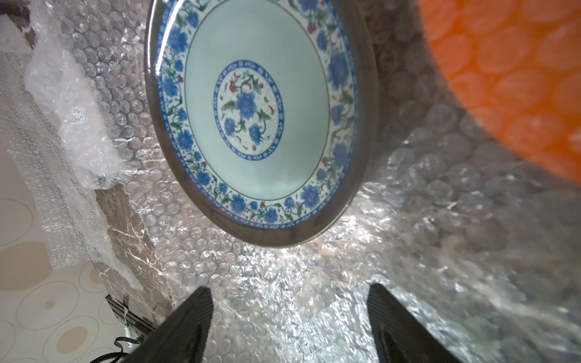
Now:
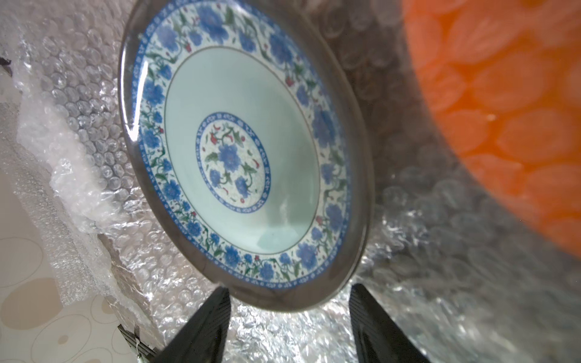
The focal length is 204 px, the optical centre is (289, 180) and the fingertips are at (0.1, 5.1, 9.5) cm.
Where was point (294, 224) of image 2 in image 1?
[301, 169]
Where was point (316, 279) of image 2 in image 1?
[318, 213]
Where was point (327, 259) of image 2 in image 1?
[329, 194]
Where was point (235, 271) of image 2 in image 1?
[241, 217]
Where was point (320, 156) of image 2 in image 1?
[332, 99]
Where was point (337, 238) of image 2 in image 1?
[340, 173]
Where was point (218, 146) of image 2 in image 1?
[236, 94]
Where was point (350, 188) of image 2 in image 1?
[356, 123]
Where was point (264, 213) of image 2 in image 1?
[273, 160]
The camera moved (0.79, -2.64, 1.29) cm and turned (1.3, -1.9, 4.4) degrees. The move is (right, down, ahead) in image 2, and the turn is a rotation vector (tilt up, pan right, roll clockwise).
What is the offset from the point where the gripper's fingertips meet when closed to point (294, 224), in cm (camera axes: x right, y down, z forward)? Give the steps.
In image 1: (301, 169)
Lens distortion: small
Corrected for the turn = (301, 169) rotated by (-1.3, 1.9, -4.4) degrees = (307, 172)
Disparity in y = 172 − 224 = -52 px
Pixels from centre = 172 − 180 = -8 px
Depth = (focal length × move down − pixels from centre × move ahead) ÷ disparity = (204 × (-2.64) − (-8) × 1.29) ÷ (-52) = (-538.56 − (-10.32)) ÷ (-52) = -528.24 ÷ (-52) = 10.2 cm
Right of the camera = (x − centre x) × depth ÷ focal length = (294 − 289) × 10.2 ÷ 204 = 0.2 cm
Down from the camera = (y − centre y) × depth ÷ focal length = (224 − 180) × 10.2 ÷ 204 = 2.2 cm
From the fingertips = (right, down, depth) − fingertips = (0.2, 2.2, 10.2) − (0.1, 5.1, 9.5) = (0.1, -2.9, 0.7) cm
If I closed now, would that point be between the fingertips? no
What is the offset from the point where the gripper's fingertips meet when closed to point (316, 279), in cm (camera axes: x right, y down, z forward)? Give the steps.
In image 1: (318, 213)
Lens distortion: small
Corrected for the turn = (318, 213) rotated by (-1.3, 1.9, -4.4) degrees = (328, 215)
Disparity in y = 215 − 279 = -64 px
Pixels from centre = 215 − 180 = 35 px
Depth = (focal length × move down − pixels from centre × move ahead) ÷ disparity = (204 × (-2.64) − 35 × 1.29) ÷ (-64) = (-538.56 − 45.15) ÷ (-64) = -583.71 ÷ (-64) = 9.1 cm
Right of the camera ≈ 1.3 cm
Down from the camera ≈ 4.1 cm
From the fingertips = (right, down, depth) − fingertips = (1.3, 4.1, 9.1) − (0.1, 5.1, 9.5) = (1.2, -1.0, -0.4) cm
If I closed now, would that point be between the fingertips? maybe
